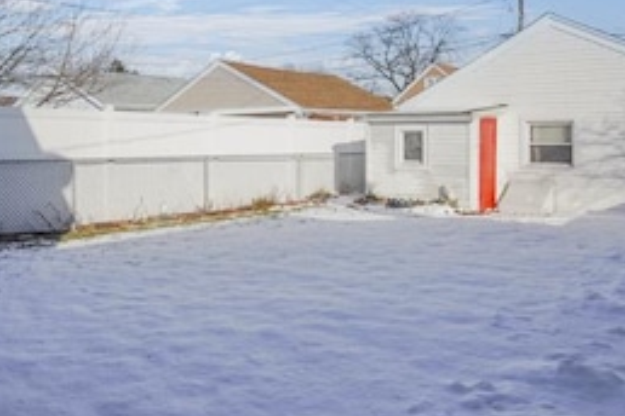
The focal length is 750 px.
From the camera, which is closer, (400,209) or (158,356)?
(158,356)

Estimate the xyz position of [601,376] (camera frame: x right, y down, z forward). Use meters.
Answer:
(1.82, 1.05, 5.06)

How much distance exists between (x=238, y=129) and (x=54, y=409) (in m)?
13.1

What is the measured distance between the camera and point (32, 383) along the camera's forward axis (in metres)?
4.76

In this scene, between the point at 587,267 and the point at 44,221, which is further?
the point at 44,221

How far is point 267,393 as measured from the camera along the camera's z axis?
465 cm

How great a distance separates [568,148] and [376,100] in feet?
58.6

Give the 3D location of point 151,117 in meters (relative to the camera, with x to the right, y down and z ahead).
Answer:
(-3.15, -1.78, 14.14)

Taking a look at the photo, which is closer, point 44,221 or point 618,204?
point 44,221

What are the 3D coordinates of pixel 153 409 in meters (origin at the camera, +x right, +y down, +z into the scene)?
(-0.92, 1.15, 4.33)

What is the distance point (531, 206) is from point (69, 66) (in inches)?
465

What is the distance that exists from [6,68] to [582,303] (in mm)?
13839

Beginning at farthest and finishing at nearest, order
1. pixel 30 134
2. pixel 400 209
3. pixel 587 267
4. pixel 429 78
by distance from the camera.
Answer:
pixel 429 78, pixel 400 209, pixel 30 134, pixel 587 267

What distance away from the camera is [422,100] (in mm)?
19169

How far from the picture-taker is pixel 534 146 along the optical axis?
60.7 feet

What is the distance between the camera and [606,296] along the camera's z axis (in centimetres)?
768

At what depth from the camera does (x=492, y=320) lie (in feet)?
21.7

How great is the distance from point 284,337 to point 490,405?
186 centimetres

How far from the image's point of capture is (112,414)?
4245 mm

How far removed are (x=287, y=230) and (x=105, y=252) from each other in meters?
3.63

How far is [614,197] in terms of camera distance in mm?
17491

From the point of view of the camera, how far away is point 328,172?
19909 millimetres

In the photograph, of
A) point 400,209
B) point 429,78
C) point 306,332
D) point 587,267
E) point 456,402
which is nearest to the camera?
point 456,402
